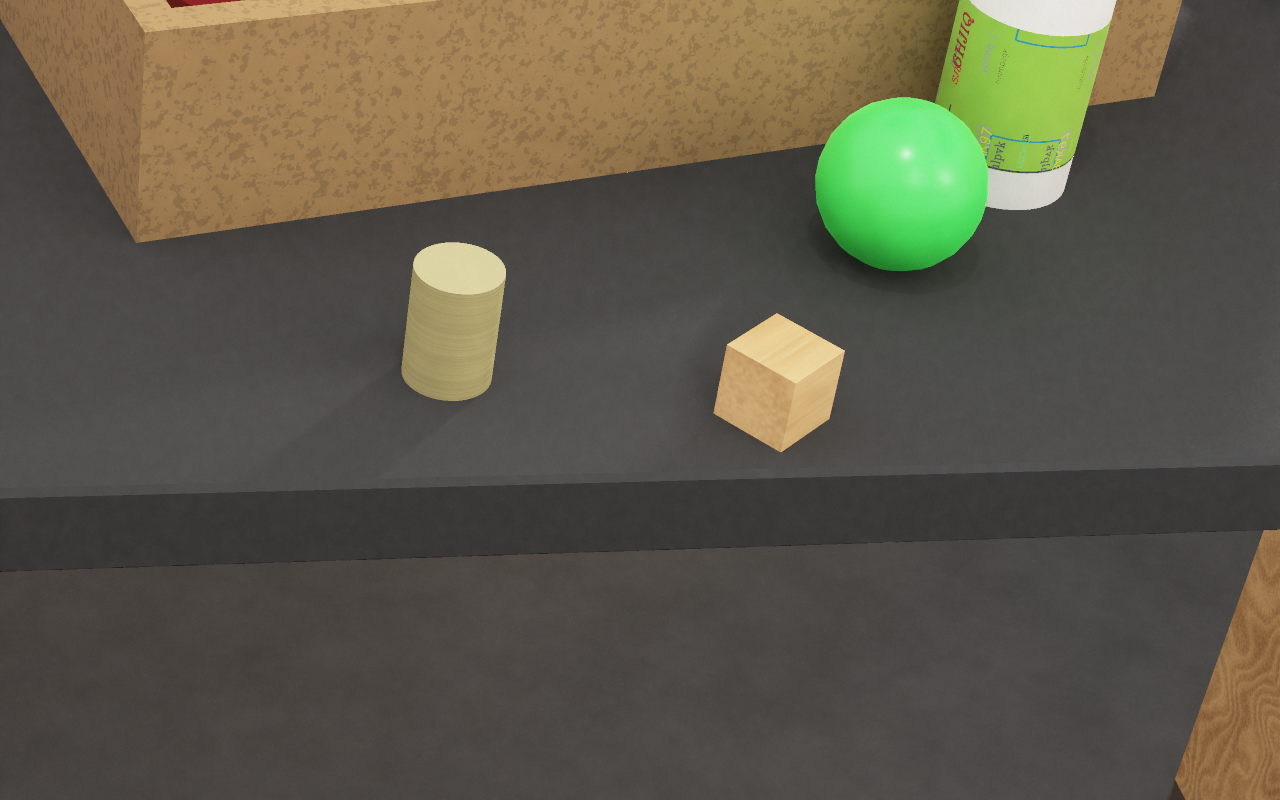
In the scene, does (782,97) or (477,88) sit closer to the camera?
(477,88)

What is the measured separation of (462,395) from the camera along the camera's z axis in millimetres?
809

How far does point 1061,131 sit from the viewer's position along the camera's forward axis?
36.72 inches

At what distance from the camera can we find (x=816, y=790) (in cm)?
179.9

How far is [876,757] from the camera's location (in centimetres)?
183.3

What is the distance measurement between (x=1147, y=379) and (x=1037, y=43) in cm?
12.2

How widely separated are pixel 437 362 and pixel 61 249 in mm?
132

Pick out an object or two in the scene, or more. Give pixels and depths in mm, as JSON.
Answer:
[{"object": "cube", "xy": [778, 382], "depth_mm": 801}, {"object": "ball", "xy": [902, 184], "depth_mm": 865}]

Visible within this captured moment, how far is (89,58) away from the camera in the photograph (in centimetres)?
86.4

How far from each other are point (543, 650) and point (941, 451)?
3.515 ft

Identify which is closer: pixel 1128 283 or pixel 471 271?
pixel 471 271

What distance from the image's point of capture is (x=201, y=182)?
85.0 centimetres

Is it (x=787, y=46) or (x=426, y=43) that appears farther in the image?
(x=787, y=46)

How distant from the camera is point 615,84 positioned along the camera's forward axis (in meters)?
0.904

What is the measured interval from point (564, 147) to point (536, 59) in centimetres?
3.9

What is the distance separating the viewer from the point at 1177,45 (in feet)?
3.501

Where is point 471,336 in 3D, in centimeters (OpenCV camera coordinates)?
(-4.9, -1.9, 79.7)

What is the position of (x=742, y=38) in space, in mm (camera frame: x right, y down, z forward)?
(35, -122, 918)
